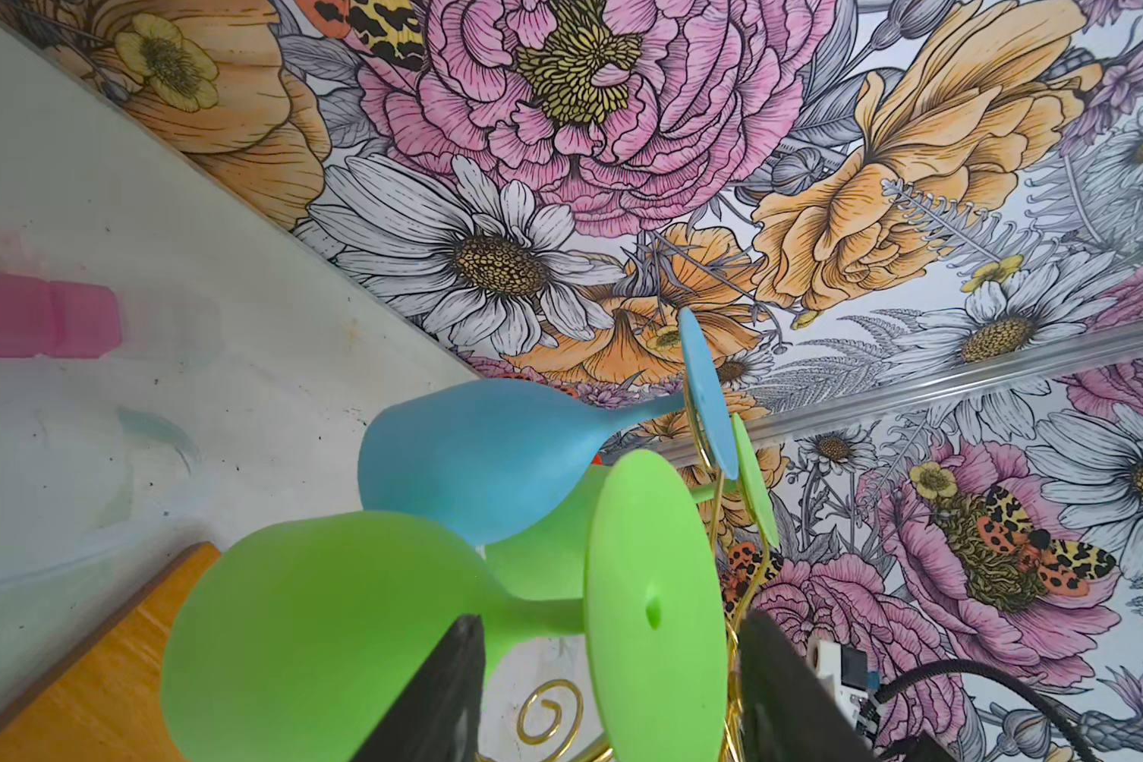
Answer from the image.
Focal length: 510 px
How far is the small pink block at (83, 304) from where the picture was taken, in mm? Depth: 292 mm.
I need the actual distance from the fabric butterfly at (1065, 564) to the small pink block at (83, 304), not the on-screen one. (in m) Straight line: 1.081 m.
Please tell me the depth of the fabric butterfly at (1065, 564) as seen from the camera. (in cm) It's about 72.6 cm away.
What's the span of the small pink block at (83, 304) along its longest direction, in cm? Maybe 4.0 cm.
